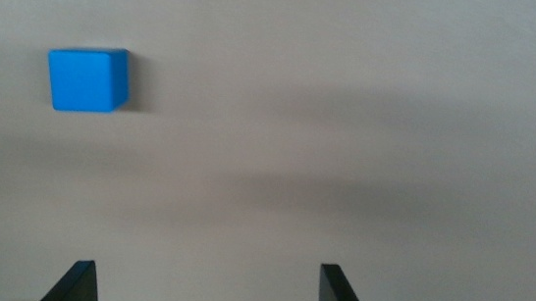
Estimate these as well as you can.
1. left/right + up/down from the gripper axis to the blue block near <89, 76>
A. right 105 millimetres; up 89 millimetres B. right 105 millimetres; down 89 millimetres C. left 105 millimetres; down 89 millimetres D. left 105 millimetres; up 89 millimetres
D
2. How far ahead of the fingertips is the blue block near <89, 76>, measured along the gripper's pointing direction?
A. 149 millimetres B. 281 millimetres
A
